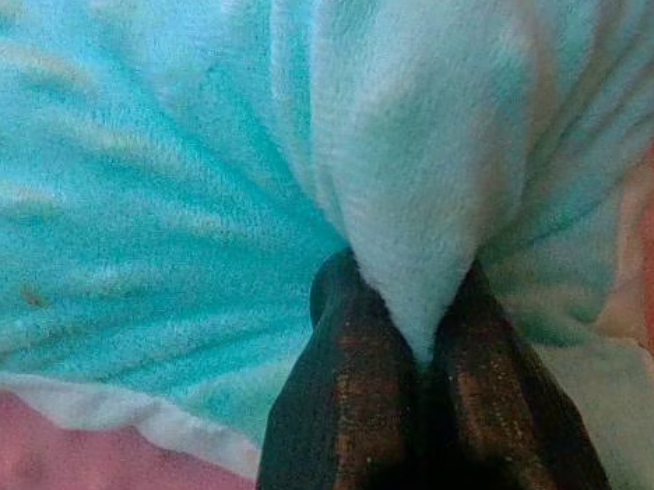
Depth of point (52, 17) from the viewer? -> 0.097 meters
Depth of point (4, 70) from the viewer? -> 0.099 meters
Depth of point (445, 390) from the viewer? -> 0.065 meters
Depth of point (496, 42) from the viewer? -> 0.070 meters
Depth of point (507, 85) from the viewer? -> 0.070 meters
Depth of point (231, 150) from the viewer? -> 0.094 meters
